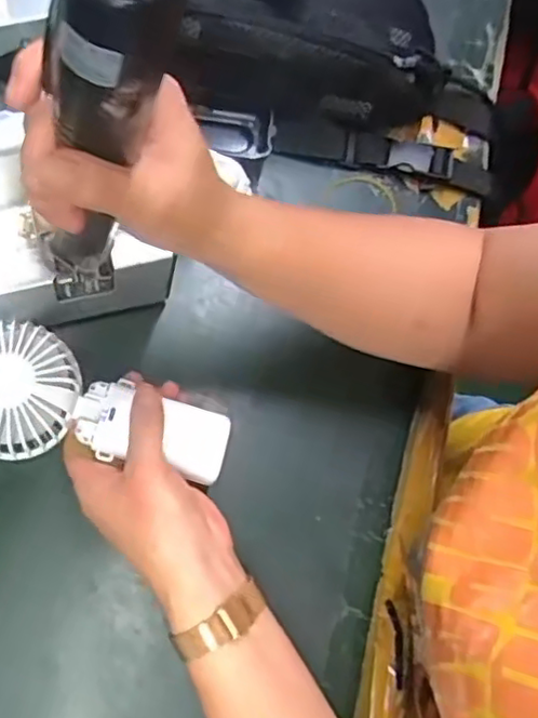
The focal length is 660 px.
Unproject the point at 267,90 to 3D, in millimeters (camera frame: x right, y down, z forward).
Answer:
(-5, -209, 504)

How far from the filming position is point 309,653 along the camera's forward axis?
1.454 feet

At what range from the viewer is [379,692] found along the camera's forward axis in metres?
0.439

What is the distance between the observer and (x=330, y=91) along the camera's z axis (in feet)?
1.655

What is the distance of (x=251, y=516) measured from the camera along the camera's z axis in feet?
1.532

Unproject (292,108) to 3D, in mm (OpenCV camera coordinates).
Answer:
(13, -198, 518)

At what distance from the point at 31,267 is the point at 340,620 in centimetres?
29.5

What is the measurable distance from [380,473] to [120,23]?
1.207 ft

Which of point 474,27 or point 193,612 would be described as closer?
point 193,612

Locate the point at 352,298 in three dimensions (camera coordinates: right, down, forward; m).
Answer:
(0.042, -0.036, 0.389)

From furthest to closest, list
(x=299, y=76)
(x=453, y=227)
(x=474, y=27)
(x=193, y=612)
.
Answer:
(x=474, y=27), (x=299, y=76), (x=453, y=227), (x=193, y=612)

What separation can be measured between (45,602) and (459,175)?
1.432 feet

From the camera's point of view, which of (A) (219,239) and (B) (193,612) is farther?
(B) (193,612)

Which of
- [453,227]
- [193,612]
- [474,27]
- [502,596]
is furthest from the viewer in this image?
[474,27]

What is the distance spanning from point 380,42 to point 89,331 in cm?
30.1

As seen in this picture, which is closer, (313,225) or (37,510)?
(313,225)

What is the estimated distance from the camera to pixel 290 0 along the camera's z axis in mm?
520

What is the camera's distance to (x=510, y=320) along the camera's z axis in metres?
0.407

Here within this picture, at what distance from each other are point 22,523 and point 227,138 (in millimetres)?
331

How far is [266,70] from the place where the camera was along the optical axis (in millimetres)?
490

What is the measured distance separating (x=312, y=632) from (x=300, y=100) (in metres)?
0.377

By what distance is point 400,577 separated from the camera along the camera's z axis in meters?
0.457

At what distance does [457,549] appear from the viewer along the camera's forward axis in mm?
350
